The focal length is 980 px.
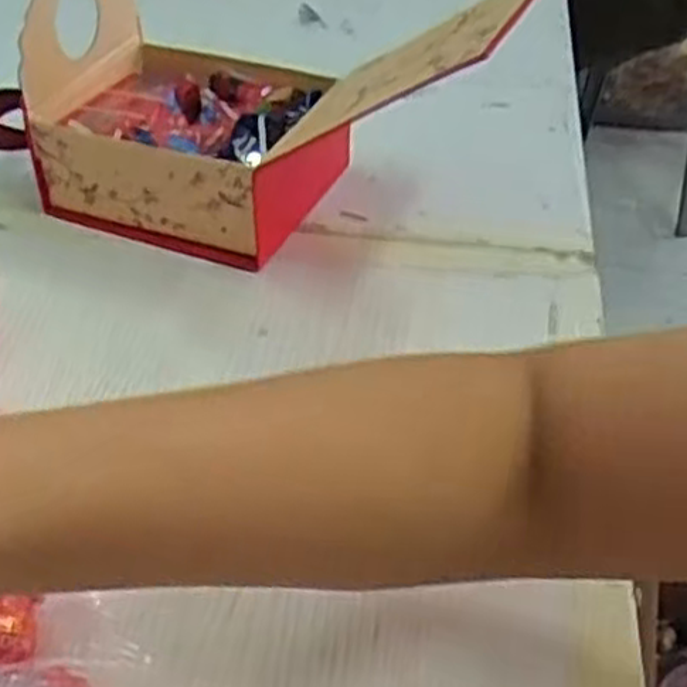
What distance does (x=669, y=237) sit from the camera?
182.5cm

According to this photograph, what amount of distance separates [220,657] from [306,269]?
0.231 metres

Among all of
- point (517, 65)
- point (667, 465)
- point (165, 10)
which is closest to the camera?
point (667, 465)

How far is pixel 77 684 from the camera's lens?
0.305 meters

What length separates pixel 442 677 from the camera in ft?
1.139

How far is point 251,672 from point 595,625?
12.3 centimetres

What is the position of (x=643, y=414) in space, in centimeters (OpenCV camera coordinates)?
(8.7, 2.1, 29.3)

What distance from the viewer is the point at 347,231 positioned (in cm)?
54.2

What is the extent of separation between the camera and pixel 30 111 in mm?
517

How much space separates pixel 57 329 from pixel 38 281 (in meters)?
0.037

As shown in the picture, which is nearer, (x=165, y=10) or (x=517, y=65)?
(x=517, y=65)

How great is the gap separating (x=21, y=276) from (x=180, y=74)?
0.169 m

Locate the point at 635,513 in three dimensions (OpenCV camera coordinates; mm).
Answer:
(82, 48, 281)

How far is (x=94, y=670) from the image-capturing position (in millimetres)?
308

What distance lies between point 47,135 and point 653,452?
1.204ft

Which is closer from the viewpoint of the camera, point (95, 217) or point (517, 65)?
point (95, 217)

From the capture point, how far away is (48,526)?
0.207 m

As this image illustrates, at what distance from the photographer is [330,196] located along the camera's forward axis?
56.1 centimetres

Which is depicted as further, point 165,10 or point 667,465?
point 165,10

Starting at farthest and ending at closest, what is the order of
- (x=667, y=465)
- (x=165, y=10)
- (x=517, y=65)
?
1. (x=165, y=10)
2. (x=517, y=65)
3. (x=667, y=465)

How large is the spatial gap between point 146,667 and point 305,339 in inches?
7.55

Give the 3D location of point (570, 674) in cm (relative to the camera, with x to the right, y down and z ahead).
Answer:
(7.9, 11.6, 34.7)

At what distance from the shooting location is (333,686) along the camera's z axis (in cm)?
34.0
